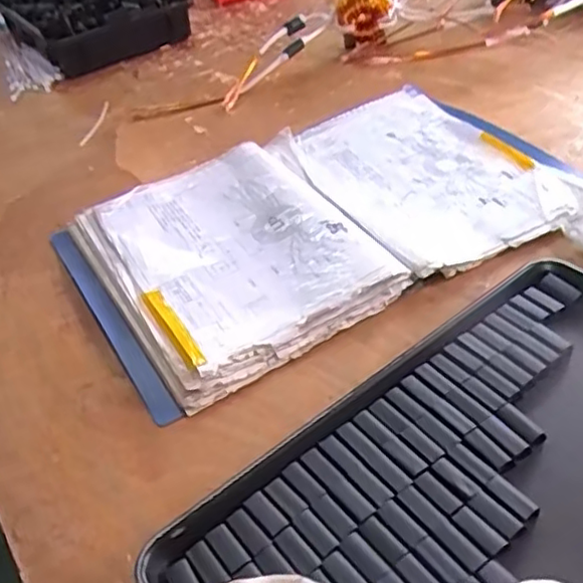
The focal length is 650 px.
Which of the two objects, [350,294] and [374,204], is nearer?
[350,294]

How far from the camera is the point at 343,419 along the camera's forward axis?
1.455 feet

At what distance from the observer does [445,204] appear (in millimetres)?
638

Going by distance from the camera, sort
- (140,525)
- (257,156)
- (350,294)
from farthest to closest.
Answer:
1. (257,156)
2. (350,294)
3. (140,525)

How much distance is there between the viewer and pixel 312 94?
0.892m

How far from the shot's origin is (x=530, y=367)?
1.510ft

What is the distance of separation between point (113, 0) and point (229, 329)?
72.3 centimetres

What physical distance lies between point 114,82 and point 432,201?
0.596m

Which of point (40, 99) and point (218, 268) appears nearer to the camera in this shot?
point (218, 268)

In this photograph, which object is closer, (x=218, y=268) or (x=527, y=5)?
(x=218, y=268)

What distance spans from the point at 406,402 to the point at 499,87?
548mm

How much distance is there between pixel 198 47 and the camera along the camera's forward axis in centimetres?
107.6

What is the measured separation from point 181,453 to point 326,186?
344 millimetres

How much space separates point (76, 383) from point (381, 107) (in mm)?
504

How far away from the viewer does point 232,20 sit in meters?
1.197

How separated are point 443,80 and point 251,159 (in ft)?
1.052

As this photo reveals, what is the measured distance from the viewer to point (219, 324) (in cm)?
53.2

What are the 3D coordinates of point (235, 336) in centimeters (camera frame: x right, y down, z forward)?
(-4.4, 3.6, 51.4)

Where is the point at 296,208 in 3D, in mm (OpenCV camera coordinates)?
(5, -81, 636)

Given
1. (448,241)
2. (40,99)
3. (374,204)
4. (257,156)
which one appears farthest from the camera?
(40,99)

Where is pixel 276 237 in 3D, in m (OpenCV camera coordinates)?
(-0.013, -0.050, 0.612)

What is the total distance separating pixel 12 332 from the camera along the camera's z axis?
0.592 meters

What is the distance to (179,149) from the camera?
836 mm
